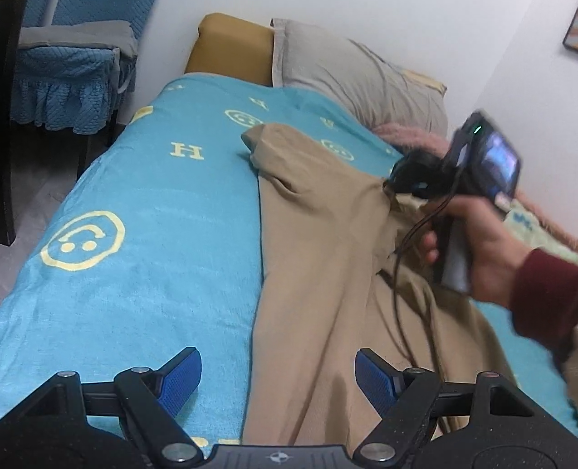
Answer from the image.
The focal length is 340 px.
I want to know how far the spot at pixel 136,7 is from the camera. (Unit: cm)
85.4 cm
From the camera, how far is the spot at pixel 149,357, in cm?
17.8 cm
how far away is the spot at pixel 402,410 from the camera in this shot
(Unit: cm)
7.2 cm
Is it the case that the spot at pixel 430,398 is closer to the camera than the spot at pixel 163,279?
yes
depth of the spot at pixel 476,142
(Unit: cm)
28.4 cm
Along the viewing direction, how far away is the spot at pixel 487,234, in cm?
26.3 cm
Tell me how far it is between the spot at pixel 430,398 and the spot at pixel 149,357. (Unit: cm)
16.0 cm
